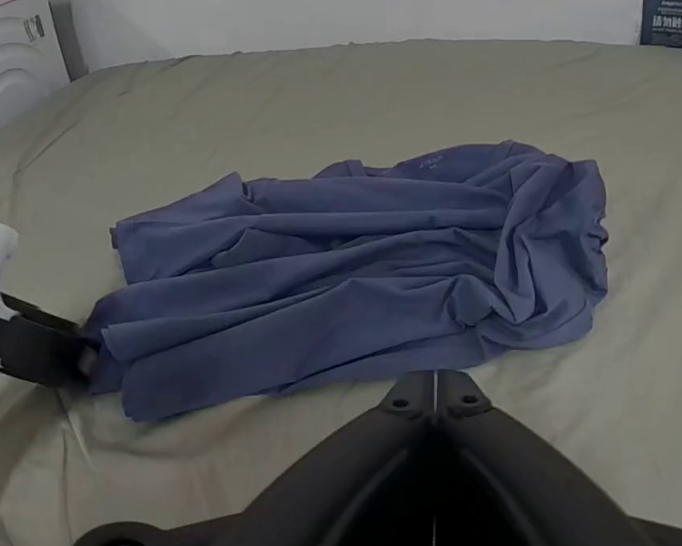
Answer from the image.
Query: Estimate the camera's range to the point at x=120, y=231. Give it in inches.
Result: 18 inches
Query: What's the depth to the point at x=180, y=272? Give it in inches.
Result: 16 inches
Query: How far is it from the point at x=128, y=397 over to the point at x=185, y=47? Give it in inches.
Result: 50 inches
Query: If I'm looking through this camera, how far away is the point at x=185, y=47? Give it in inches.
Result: 50 inches
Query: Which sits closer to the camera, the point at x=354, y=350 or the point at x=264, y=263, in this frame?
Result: The point at x=354, y=350
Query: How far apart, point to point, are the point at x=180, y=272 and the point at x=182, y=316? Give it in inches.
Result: 3 inches
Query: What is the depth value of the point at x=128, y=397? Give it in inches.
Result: 12 inches
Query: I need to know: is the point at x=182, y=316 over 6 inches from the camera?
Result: Yes
